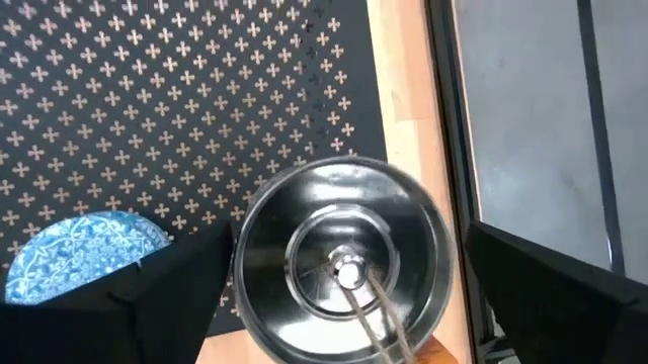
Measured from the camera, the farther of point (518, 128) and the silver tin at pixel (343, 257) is point (518, 128).
